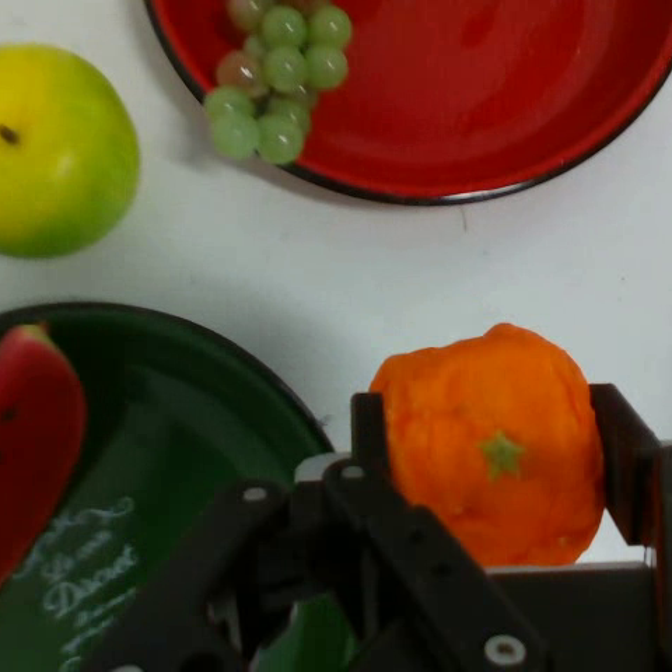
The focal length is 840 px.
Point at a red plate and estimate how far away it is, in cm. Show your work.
Location: (489, 83)
Edges: (321, 102), (648, 102)
Apparent size = 648 - 321 = 327 px
Actual size ≈ 13.7 cm
Depth = focal length × actual size / apparent size = 840 × 13.7 / 327 = 35.2 cm
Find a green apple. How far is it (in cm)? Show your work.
Location: (23, 150)
Edges: (23, 45), (23, 256)
Apparent size = 256 - 45 = 211 px
Actual size ≈ 7.5 cm
Depth = focal length × actual size / apparent size = 840 × 7.5 / 211 = 29.9 cm
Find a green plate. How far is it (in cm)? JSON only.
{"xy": [181, 433], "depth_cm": 33.8}
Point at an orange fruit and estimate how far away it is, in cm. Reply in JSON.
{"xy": [494, 441], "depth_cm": 17.0}
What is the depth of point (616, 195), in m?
0.386
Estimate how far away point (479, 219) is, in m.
0.377
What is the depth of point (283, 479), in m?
0.331
